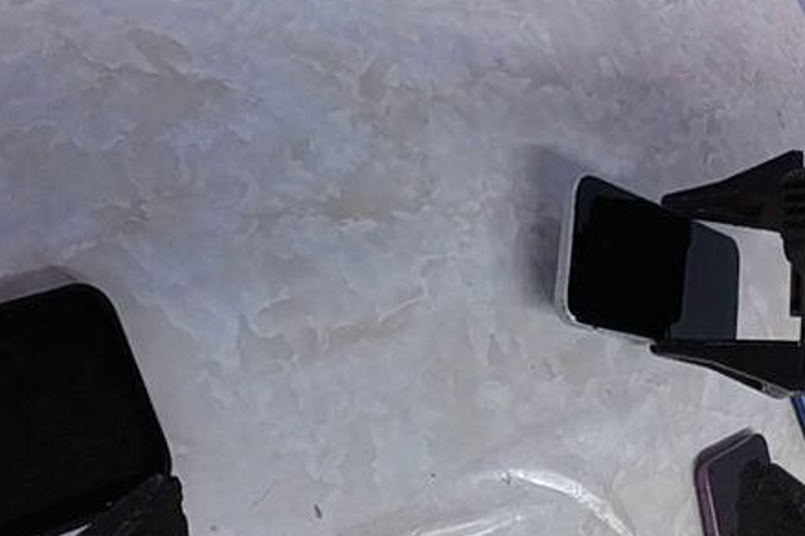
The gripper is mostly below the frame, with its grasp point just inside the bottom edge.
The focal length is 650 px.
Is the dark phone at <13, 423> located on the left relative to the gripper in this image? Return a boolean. True
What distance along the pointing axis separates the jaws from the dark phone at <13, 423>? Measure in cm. 6 cm from the fingertips.
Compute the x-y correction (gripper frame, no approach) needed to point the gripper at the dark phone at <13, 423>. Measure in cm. Go 14 cm to the left and 5 cm down.
